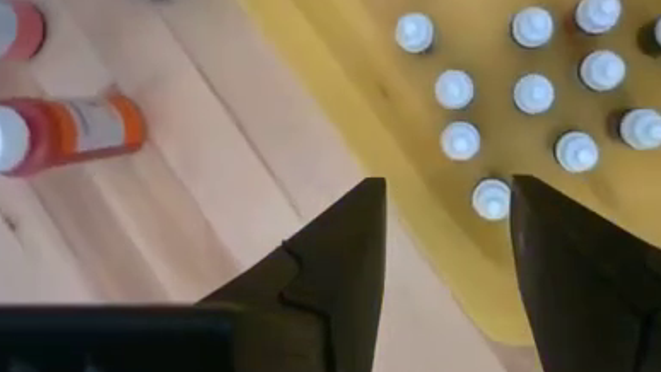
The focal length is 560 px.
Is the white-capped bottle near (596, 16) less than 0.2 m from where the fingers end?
yes

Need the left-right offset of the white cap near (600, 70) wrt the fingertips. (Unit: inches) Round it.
3 in to the right

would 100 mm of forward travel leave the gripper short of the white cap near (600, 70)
yes

